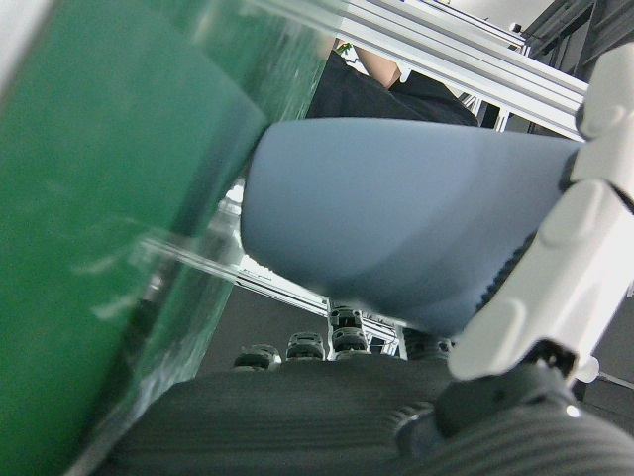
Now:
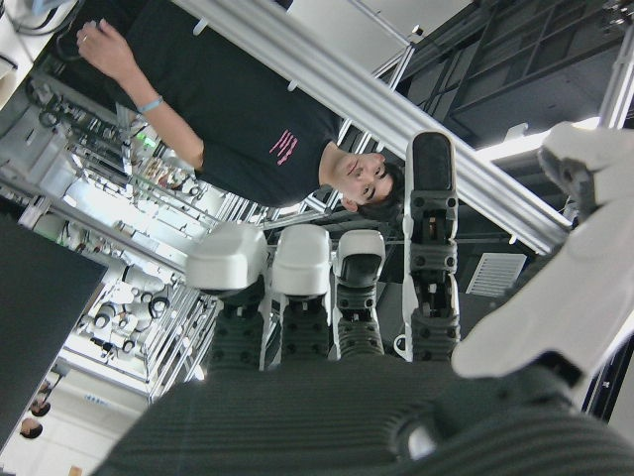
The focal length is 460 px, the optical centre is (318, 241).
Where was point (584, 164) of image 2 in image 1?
moved
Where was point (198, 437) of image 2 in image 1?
on the gripper
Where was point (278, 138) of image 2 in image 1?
hidden
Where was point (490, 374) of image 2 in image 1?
on the gripper
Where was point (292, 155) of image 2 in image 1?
hidden
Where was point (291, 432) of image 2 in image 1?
on the gripper
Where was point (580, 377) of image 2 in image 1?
on the gripper
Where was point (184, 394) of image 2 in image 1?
on the gripper
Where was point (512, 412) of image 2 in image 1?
on the gripper
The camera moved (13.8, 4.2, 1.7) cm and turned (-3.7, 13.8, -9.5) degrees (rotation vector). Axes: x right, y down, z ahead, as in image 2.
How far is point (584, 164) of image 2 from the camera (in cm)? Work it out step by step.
Match in image 1: it moved, so can't triangulate
Depth: about 9.6 cm
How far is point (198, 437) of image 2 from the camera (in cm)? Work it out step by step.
Match in image 1: it moves with the camera, so can't triangulate
Depth: about 7.7 cm
